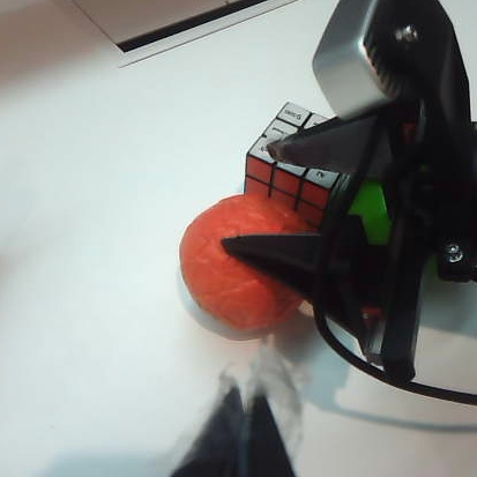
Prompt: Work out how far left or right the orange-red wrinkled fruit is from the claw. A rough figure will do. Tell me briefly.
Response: Roughly 20 mm to the left.

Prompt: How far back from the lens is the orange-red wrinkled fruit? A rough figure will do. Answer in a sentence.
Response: The depth is 258 mm.

